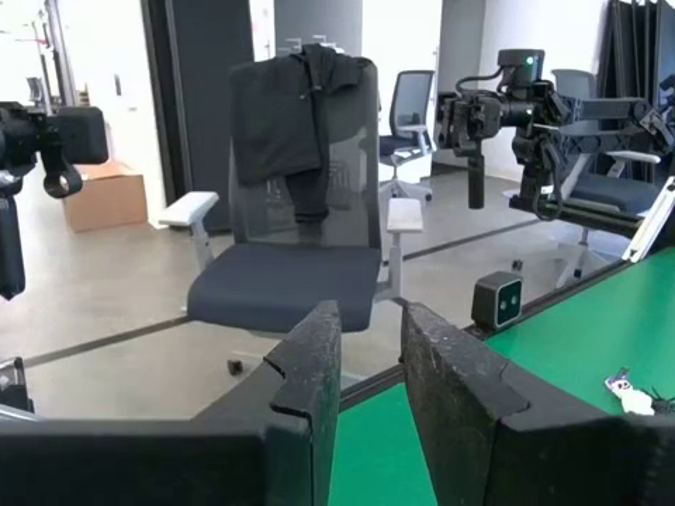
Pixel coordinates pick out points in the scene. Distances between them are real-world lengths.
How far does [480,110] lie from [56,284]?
7.049 feet

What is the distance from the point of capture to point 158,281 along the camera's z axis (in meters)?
2.241

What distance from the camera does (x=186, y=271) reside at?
2352 millimetres

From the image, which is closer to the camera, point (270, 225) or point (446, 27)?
point (270, 225)

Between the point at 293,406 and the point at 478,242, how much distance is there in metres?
2.685

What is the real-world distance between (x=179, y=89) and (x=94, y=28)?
0.720 metres

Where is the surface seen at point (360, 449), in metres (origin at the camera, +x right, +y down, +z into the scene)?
(0.015, 0.128, 0.299)

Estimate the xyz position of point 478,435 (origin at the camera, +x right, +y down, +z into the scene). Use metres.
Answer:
(0.020, 0.026, 0.064)

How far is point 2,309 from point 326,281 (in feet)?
5.517

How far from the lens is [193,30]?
260.1 centimetres

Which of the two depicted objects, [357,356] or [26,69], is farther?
[26,69]

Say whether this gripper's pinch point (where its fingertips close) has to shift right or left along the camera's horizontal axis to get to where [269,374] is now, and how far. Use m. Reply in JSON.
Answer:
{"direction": "left", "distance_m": 0.021}

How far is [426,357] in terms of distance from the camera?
85 mm

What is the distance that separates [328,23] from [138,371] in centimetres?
271.5

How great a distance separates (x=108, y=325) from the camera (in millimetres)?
1858

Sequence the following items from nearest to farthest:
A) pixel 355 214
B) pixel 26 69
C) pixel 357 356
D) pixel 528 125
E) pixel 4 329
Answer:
pixel 528 125, pixel 355 214, pixel 357 356, pixel 4 329, pixel 26 69

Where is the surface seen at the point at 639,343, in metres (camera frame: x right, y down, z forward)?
(0.276, 0.083, 0.416)

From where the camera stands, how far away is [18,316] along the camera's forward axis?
1906 millimetres

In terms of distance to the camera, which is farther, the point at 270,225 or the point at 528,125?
the point at 270,225

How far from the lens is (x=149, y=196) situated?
302.6cm

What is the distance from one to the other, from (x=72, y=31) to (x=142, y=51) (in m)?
0.608

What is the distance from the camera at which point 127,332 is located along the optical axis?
71.47 inches

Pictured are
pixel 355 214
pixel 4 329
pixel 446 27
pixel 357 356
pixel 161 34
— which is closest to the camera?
pixel 355 214

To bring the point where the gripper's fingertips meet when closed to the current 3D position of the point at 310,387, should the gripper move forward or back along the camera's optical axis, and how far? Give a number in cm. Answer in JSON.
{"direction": "back", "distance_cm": 4.2}

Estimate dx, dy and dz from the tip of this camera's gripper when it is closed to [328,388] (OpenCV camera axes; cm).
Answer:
(-1.2, 0.4, -3.6)

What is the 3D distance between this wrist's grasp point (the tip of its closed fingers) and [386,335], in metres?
1.577

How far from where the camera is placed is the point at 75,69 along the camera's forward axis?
2.965 metres
